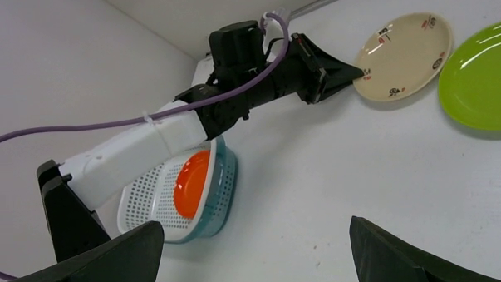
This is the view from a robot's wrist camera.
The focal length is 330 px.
<question>Should the end effector go left or right so it's aligned with the lime green plate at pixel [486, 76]?</question>
<answer>Right</answer>
<question>how far in front of the tool tip is the lime green plate, along the approach
A rough figure will do.</question>
<answer>~280 mm</answer>
